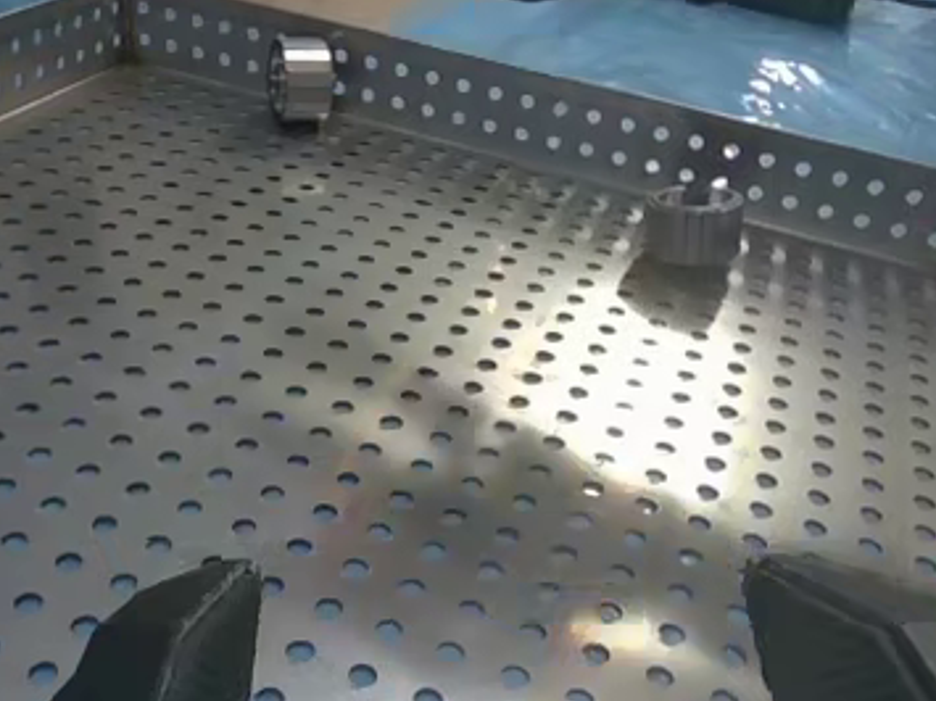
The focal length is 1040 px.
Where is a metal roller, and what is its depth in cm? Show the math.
Position in the image: (299, 61)
Edge pixels: (300, 38), (300, 125)
Apparent span = 125 - 38 = 87 px
Actual span ≈ 3.6 cm
Distance from the camera = focal length * actual span / apparent span = 1040 * 3.6 / 87 = 43.0 cm
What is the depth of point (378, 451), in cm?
28.9
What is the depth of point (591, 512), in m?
0.28
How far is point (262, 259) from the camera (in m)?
0.36
